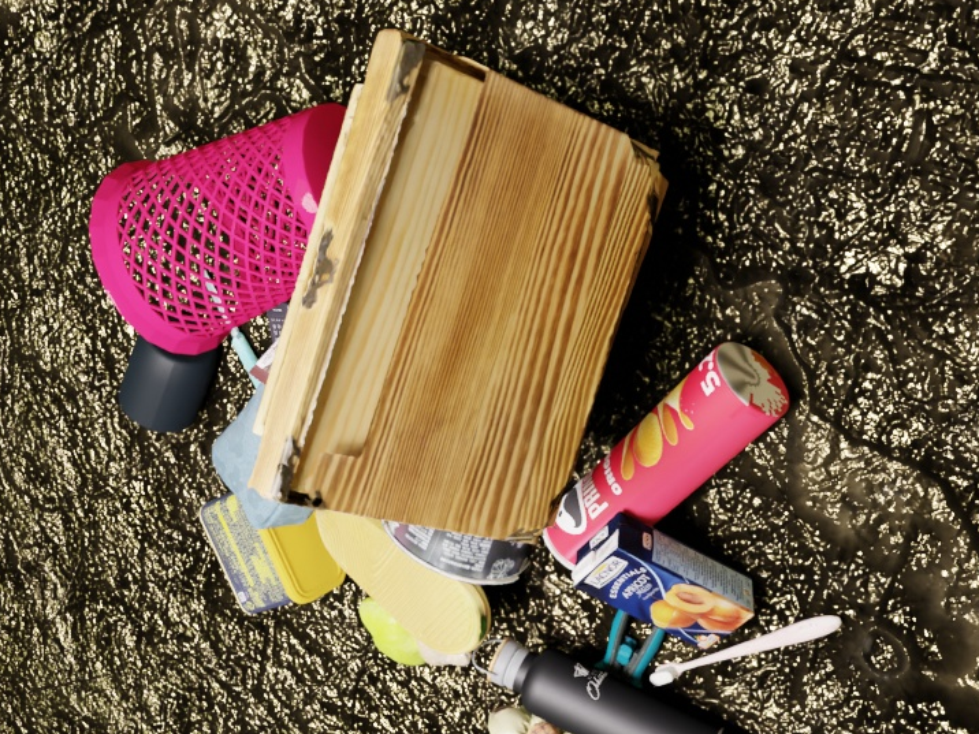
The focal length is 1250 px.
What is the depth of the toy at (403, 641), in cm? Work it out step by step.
Edges: (360, 599), (456, 665)
Real span parallel to the image plane ≈ 11.2 cm
Apparent span = √((456 − 360)² + (665 − 599)²) = 116 px
Depth = focal length × real span ÷ apparent span = 1250 × 11.2 ÷ 116 = 120.7 cm
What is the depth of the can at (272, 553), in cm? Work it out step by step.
Edges: (228, 494), (280, 607)
Real span parallel to the image plane ≈ 12.9 cm
Apparent span = √((280 − 228)² + (607 − 494)²) = 124 px
Depth = focal length × real span ÷ apparent span = 1250 × 12.9 ÷ 124 = 130.0 cm
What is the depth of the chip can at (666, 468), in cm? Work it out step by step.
Edges: (561, 564), (768, 363)
Real span parallel to the image plane ≈ 22.2 cm
Apparent span = √((768 − 561)² + (564 − 363)²) = 289 px
Depth = focal length × real span ÷ apparent span = 1250 × 22.2 ÷ 289 = 96.0 cm
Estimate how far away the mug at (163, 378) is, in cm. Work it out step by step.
Edges: (121, 383), (213, 383)
Real span parallel to the image plane ≈ 9.6 cm
Apparent span = 213 − 121 = 92 px
Depth = focal length × real span ÷ apparent span = 1250 × 9.6 ÷ 92 = 130.4 cm
